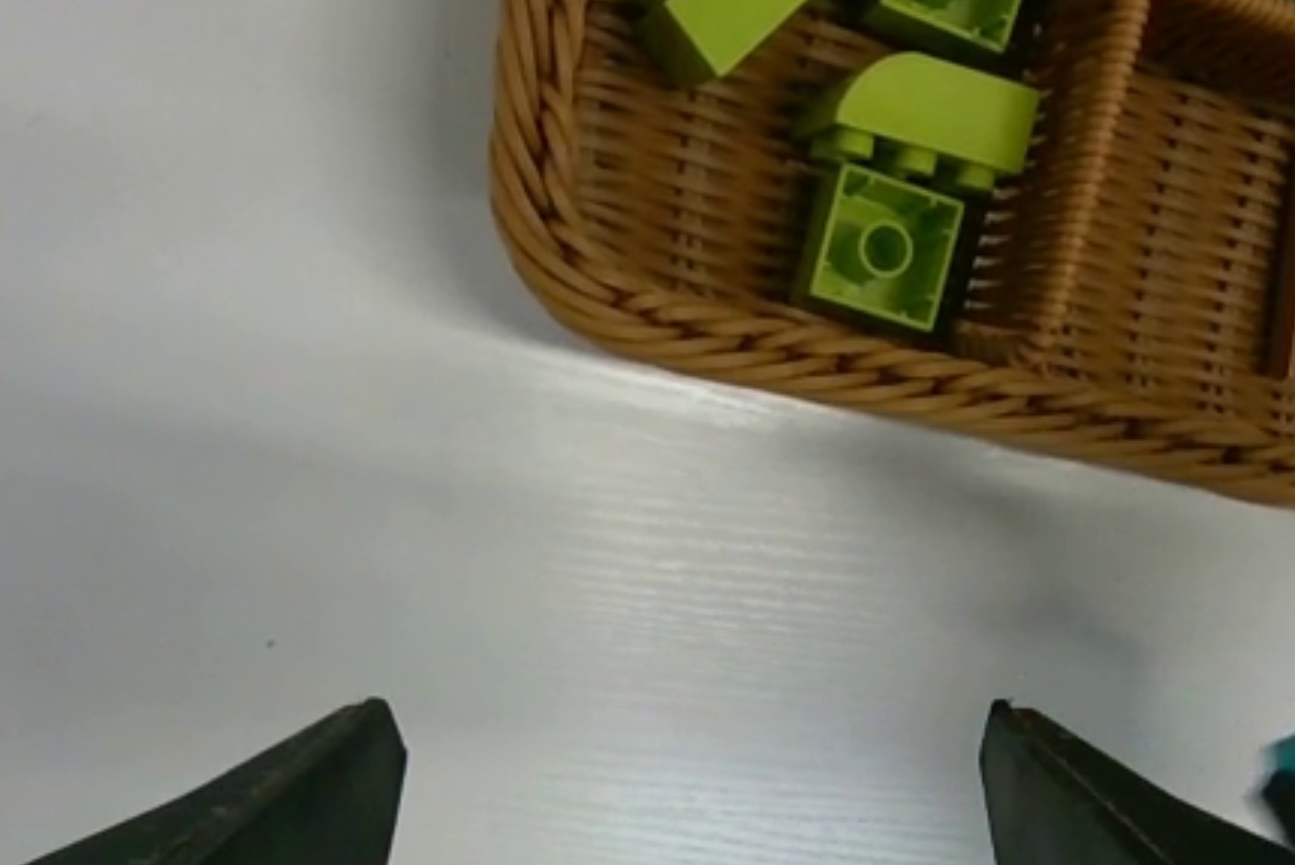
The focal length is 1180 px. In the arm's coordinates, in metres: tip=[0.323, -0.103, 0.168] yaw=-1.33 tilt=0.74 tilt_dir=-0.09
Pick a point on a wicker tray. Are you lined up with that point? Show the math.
Wicker tray: at (652, 203)
Going straight down, the gripper lands at: (536, 546)
Gap right in the image: about 0.030 m
Gap up in the image: about 0.084 m
Image right, in the arm's axes = (cos(yaw), sin(yaw)) = (cos(-1.33), sin(-1.33)) = (0.238, -0.971)
Image up, in the arm's axes = (-sin(yaw), cos(yaw)) = (0.971, 0.238)
Move = gap right * image right + gap up * image up = 0.030 * (0.238, -0.971) + 0.084 * (0.971, 0.238) = (0.089, -0.009) m
Goal = tip + move = (0.323, -0.103) + (0.089, -0.009) = (0.412, -0.112) m
Length of the move = sqrt(0.089^2 + (-0.009)^2) = 0.089 m
Lined up (within 0.02 m)? 0.089 >= 0.02, so no
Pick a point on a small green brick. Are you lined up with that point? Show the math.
Small green brick: at (886, 233)
Going straight down, the gripper lands at: (536, 546)
Gap right in the image: about 0.082 m
Gap up in the image: about 0.076 m
Image right, in the arm's axes = (cos(yaw), sin(yaw)) = (cos(-1.33), sin(-1.33)) = (0.238, -0.971)
Image up, in the arm's axes = (-sin(yaw), cos(yaw)) = (0.971, 0.238)
Move = gap right * image right + gap up * image up = 0.082 * (0.238, -0.971) + 0.076 * (0.971, 0.238) = (0.093, -0.062) m
Goal = tip + move = (0.323, -0.103) + (0.093, -0.062) = (0.416, -0.165) m
Length of the move = sqrt(0.093^2 + (-0.062)^2) = 0.112 m
Lined up (within 0.02 m)? 0.112 >= 0.02, so no
